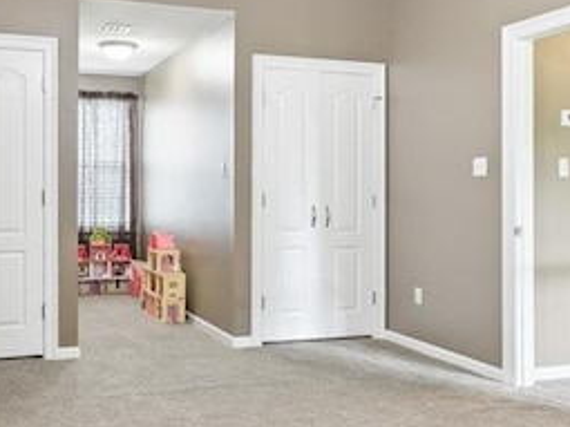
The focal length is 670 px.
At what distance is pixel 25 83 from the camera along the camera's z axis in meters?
4.10

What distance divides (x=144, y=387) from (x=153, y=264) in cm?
247

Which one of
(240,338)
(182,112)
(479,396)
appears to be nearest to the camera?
(479,396)

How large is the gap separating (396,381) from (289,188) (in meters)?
1.56

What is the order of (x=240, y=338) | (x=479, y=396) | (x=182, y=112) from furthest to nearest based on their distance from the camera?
1. (x=182, y=112)
2. (x=240, y=338)
3. (x=479, y=396)

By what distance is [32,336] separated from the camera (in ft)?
13.7

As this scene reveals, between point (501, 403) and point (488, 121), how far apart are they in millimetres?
1646

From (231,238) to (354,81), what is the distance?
4.95 feet

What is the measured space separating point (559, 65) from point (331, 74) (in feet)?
4.93

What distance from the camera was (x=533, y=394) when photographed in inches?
156

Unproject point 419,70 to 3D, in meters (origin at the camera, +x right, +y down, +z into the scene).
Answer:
(0.92, -1.02, 4.90)

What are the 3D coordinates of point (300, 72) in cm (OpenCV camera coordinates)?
(9, -104, 494)

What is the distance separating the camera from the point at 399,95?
5.10 m

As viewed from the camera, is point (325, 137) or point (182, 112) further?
point (182, 112)

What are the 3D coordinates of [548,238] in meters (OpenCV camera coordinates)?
(1.53, 0.14, 4.27)

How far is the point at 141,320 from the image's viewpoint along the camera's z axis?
18.6 feet

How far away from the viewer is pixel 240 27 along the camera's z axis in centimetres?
474

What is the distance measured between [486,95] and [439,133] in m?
0.49

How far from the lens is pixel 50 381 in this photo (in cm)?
373

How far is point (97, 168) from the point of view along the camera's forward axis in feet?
25.3

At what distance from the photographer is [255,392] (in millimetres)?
3742

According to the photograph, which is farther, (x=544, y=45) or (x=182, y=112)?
(x=182, y=112)

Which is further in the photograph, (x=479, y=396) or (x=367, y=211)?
(x=367, y=211)
